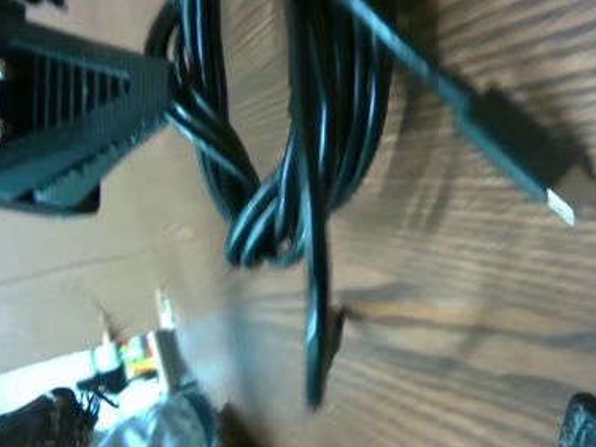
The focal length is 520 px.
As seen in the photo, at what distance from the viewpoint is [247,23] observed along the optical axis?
0.242 m

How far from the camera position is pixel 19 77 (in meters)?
0.190

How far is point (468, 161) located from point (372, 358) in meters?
0.103

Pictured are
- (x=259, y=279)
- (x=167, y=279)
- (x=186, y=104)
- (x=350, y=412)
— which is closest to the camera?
(x=186, y=104)

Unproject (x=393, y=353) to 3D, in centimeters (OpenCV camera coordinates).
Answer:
(3.5, 4.7, 18.5)

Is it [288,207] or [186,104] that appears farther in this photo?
[186,104]

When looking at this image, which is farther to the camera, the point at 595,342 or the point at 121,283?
the point at 121,283

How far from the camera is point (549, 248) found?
0.108 meters

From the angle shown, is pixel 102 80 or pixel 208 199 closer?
pixel 102 80

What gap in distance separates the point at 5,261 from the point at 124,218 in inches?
7.70

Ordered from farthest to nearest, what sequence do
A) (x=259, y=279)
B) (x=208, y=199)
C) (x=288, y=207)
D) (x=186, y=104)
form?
1. (x=208, y=199)
2. (x=259, y=279)
3. (x=186, y=104)
4. (x=288, y=207)

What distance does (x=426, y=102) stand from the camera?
0.135 metres

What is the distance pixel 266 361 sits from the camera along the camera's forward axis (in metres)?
0.355

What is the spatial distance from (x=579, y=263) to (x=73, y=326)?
93.5 cm

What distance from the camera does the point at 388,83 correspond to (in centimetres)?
13.6

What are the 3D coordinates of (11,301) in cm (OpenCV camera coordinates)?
(-46.3, 12.7, 86.5)

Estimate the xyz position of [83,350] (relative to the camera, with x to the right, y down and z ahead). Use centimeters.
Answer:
(-37.0, 22.1, 91.5)

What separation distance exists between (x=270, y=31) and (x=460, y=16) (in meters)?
0.117

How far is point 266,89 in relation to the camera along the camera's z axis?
0.239 metres

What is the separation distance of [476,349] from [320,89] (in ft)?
0.268

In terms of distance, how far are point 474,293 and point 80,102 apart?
148 mm

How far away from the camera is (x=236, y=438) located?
1.812ft

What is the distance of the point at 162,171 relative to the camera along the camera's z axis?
0.585 m
